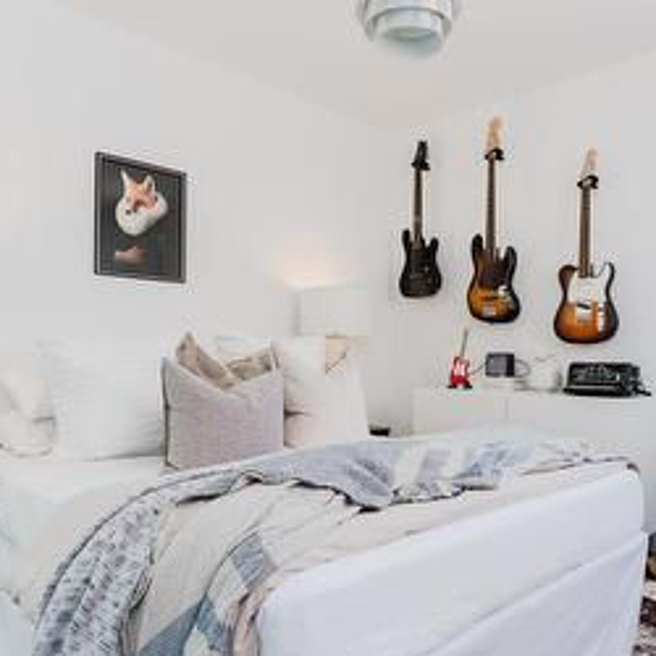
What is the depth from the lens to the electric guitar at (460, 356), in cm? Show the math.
Edges: (466, 327), (466, 389)
Physical size parallel to the image plane: about 36.6 cm
Size in the image = 389 - 327 = 62 px
Focal length: about 680 px
Distance from the camera = focal length * physical size / size in the image = 680 * 36.6 / 62 = 401.4 cm
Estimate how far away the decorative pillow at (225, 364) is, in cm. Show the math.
Edges: (173, 352), (274, 370)
Physical size parallel to the image plane: about 36.2 cm
Size in the image = sqrt((274 - 173)^2 + (370 - 352)^2) = 103 px
Distance from the camera = focal length * physical size / size in the image = 680 * 36.2 / 103 = 239.0 cm
